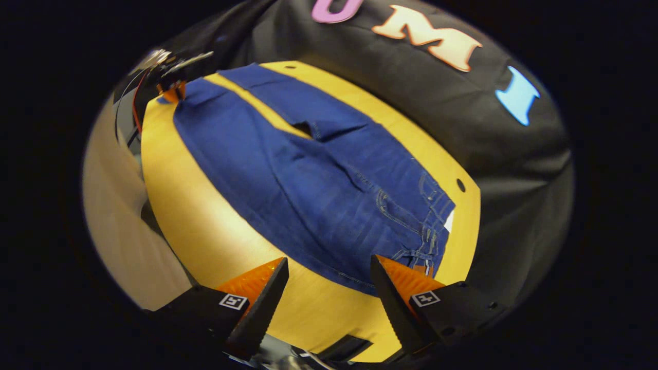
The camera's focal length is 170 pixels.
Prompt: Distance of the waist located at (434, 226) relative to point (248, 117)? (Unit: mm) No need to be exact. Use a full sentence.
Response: The distance from point (248, 117) to the waist located at (434, 226) is 422 mm.

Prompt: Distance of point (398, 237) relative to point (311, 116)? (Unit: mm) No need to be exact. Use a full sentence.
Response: The distance from point (311, 116) to point (398, 237) is 304 mm.

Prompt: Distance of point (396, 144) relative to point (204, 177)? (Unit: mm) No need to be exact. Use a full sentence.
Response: The distance from point (204, 177) to point (396, 144) is 384 mm.

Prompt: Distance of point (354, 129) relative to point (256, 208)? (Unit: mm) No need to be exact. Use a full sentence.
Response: The distance from point (256, 208) to point (354, 129) is 257 mm.

